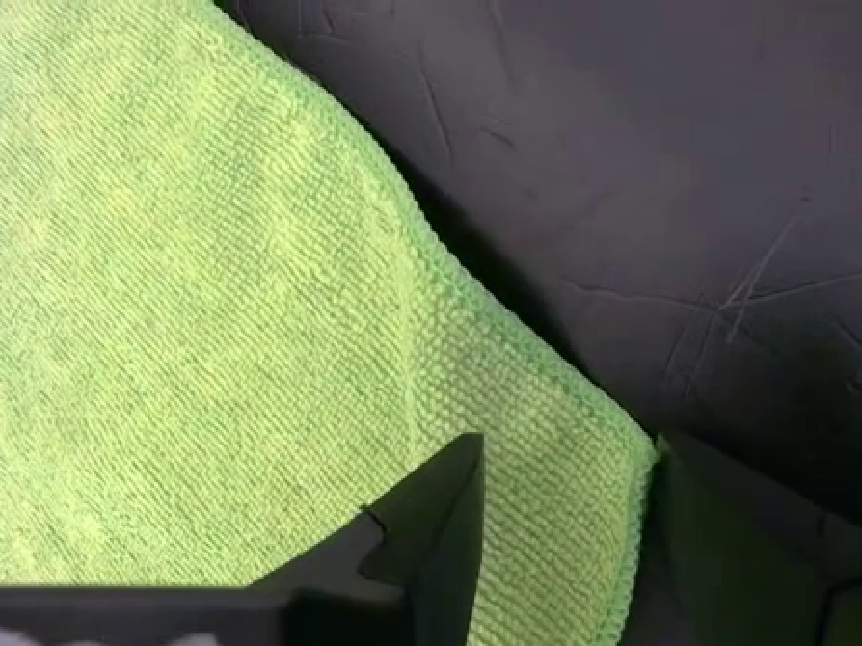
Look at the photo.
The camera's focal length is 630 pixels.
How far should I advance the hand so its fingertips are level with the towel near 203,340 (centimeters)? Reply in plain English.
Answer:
Along where the gripper points, the separation between its tips and the towel near 203,340 is 4.9 centimeters.
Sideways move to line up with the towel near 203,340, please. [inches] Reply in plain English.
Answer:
Relative to the jaws, the side-to-side position of the towel near 203,340 is 3.4 inches to the left.
